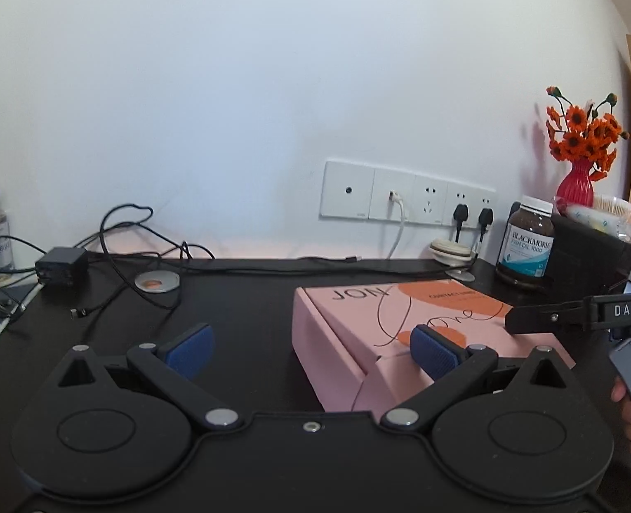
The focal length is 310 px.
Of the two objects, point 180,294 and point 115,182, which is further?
point 115,182

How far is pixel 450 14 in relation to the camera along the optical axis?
1.450ft

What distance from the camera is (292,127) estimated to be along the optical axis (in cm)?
43.6

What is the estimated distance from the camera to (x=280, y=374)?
0.754 ft

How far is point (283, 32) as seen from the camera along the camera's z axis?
15.00 inches

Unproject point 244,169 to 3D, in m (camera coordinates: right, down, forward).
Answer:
(-0.104, -0.128, 0.433)

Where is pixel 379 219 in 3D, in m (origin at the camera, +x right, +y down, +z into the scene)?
(0.111, -0.064, 0.526)

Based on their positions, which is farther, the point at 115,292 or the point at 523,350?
the point at 115,292

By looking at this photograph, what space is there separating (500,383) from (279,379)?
0.18 m

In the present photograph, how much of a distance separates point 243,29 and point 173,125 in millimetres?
181

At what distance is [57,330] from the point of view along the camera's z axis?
209mm

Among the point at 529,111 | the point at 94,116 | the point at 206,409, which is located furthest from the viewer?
the point at 529,111

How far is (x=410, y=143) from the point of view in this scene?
50.5cm

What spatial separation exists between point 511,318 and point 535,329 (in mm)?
20

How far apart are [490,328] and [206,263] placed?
358 mm

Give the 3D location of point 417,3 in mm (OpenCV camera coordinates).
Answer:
(198, -483, 419)

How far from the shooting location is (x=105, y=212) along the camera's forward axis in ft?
1.25

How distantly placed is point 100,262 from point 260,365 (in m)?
0.29

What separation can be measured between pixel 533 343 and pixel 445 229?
438mm

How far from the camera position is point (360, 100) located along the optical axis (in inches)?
17.89

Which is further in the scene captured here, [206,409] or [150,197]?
[150,197]

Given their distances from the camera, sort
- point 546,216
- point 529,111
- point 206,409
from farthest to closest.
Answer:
point 529,111 → point 546,216 → point 206,409

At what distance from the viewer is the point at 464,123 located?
0.53 m
